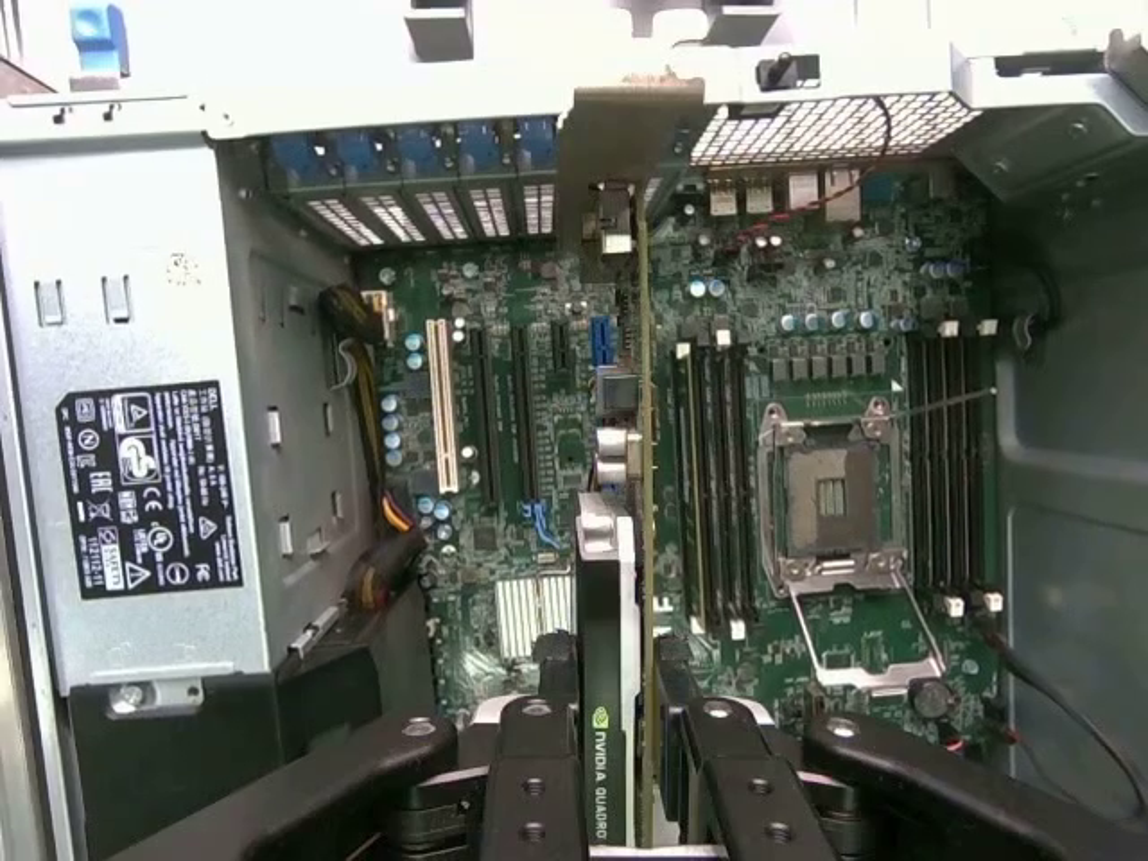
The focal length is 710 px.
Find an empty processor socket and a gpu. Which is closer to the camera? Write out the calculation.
Empty processor socket: at (829, 494), depth: about 37.3 cm
Gpu: at (608, 594), depth: about 13.0 cm
Depths: 13.0 < 37.3
Answer: gpu
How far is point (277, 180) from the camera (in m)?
0.245
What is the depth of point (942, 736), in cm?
38.3
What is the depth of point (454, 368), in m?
0.359
